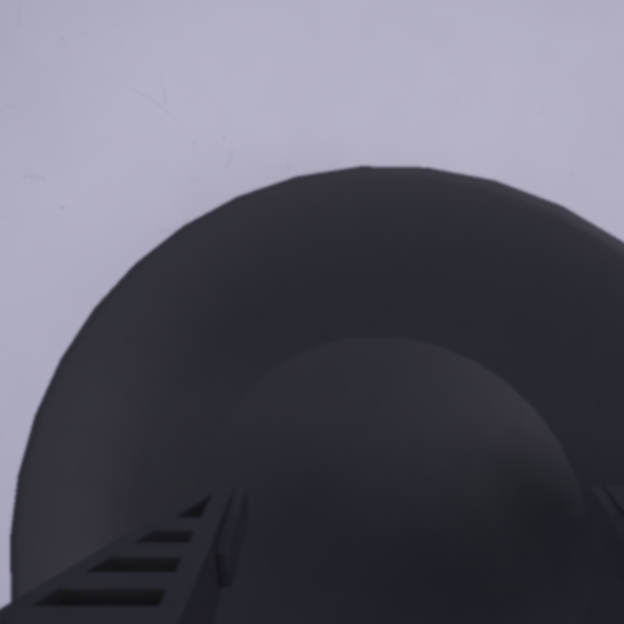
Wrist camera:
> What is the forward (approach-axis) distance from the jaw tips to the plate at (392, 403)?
Around 0.066 metres.
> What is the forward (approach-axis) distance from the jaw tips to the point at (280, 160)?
Around 0.105 metres.
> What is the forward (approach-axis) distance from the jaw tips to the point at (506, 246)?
Around 0.063 metres.
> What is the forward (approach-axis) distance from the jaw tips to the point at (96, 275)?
Around 0.104 metres.
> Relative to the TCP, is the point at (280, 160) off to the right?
No.
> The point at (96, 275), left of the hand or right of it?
Left.
